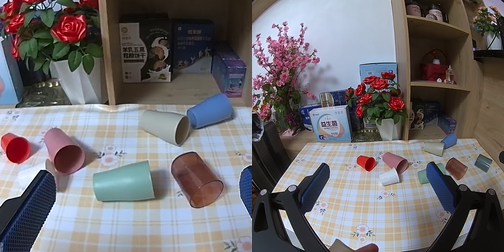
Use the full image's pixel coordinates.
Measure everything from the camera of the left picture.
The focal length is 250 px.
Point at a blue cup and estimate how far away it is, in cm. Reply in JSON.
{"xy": [210, 110], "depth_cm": 60.2}
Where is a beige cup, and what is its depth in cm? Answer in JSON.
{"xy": [166, 125], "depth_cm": 54.9}
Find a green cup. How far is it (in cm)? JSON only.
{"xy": [124, 181], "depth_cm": 41.3}
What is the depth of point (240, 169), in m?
0.499
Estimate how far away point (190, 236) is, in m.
0.375
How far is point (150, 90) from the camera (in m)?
0.838
